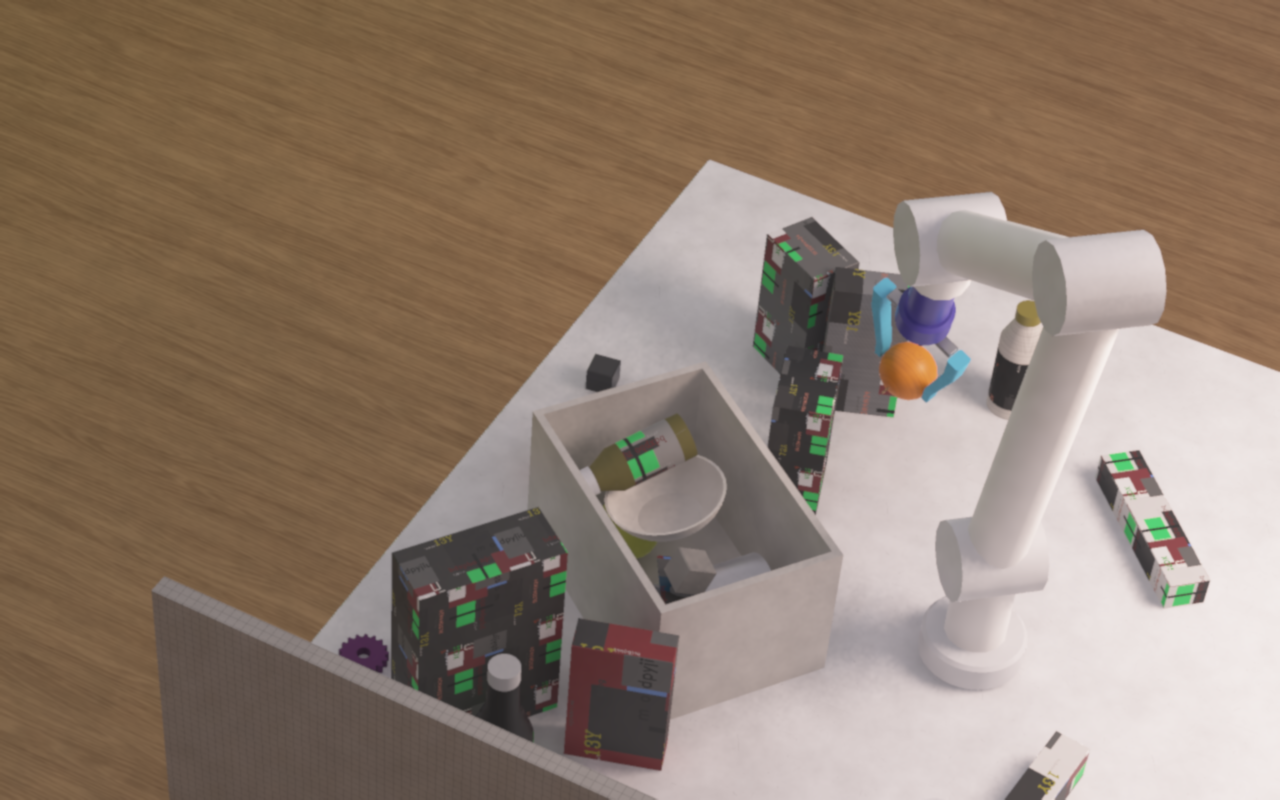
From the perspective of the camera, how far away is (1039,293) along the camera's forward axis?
2403mm

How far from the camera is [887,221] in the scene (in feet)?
14.807

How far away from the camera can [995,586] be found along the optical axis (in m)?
2.715

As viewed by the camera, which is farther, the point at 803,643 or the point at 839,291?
the point at 839,291

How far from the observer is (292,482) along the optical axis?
3.997 metres

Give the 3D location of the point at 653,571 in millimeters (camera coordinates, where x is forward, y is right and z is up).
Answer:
(2896, 14, -181)

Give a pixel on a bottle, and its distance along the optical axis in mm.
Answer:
[641,456], 2799 mm

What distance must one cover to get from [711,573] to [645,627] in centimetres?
9.3

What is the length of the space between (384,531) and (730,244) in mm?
885

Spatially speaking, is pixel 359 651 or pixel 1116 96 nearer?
pixel 359 651

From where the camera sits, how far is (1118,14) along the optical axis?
4979mm

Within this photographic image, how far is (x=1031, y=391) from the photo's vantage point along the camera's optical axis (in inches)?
98.17

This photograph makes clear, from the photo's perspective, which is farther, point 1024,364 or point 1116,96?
point 1116,96

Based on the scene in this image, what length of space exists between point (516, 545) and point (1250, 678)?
80.2 cm

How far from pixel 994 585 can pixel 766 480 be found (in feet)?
0.852

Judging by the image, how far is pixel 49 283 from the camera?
14.018ft

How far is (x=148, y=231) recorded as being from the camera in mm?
4376

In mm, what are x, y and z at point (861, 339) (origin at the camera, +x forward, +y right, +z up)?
(3017, 243, 66)
